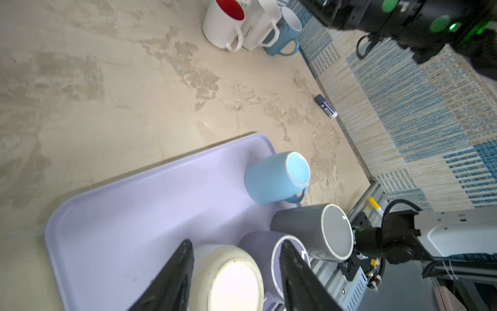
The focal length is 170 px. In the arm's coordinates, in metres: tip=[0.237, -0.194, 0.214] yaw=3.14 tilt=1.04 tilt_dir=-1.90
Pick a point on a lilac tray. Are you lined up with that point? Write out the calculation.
Lilac tray: pixel (116, 230)
Where the gripper would land, going straight down: (169, 250)
Error right in the picture ≈ -0.069 m
Error up in the picture ≈ 0.022 m
Picture right, in the arm's axes = (cos(yaw), sin(yaw)) = (cos(3.14), sin(3.14)) = (-1.000, 0.002)
Picture up, in the arm's axes = (-sin(yaw), cos(yaw)) = (-0.002, -1.000)
Move = error right · picture right + error up · picture up = -0.069 · (-1.000, 0.002) + 0.022 · (-0.002, -1.000) = (0.069, -0.022) m
New position = tip + move = (0.237, -0.194) + (0.069, -0.022) = (0.306, -0.216) m
Length of the move = √(0.069² + (-0.022)²) = 0.072 m
Lined up (within 0.02 m)? 0.072 ≥ 0.02, so no
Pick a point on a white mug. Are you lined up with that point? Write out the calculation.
White mug: pixel (225, 16)
Where the gripper would land, going straight down: (169, 250)
Error right in the picture ≈ 0.030 m
Error up in the picture ≈ 0.425 m
Picture right, in the arm's axes = (cos(yaw), sin(yaw)) = (cos(3.14), sin(3.14)) = (-1.000, 0.002)
Picture up, in the arm's axes = (-sin(yaw), cos(yaw)) = (-0.002, -1.000)
Move = error right · picture right + error up · picture up = 0.030 · (-1.000, 0.002) + 0.425 · (-0.002, -1.000) = (-0.031, -0.425) m
New position = tip + move = (0.237, -0.194) + (-0.031, -0.425) = (0.206, -0.619) m
Length of the move = √((-0.031)² + (-0.425)²) = 0.426 m
Lined up (within 0.02 m)? 0.426 ≥ 0.02, so no
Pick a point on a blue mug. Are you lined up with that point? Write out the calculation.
Blue mug: pixel (277, 177)
Where the gripper would land, going straight down: (169, 250)
Error right in the picture ≈ 0.139 m
Error up in the picture ≈ 0.097 m
Picture right, in the arm's axes = (cos(yaw), sin(yaw)) = (cos(3.14), sin(3.14)) = (-1.000, 0.002)
Picture up, in the arm's axes = (-sin(yaw), cos(yaw)) = (-0.002, -1.000)
Move = error right · picture right + error up · picture up = 0.139 · (-1.000, 0.002) + 0.097 · (-0.002, -1.000) = (-0.139, -0.097) m
New position = tip + move = (0.237, -0.194) + (-0.139, -0.097) = (0.098, -0.291) m
Length of the move = √((-0.139)² + (-0.097)²) = 0.169 m
Lined up (within 0.02 m)? 0.169 ≥ 0.02, so no
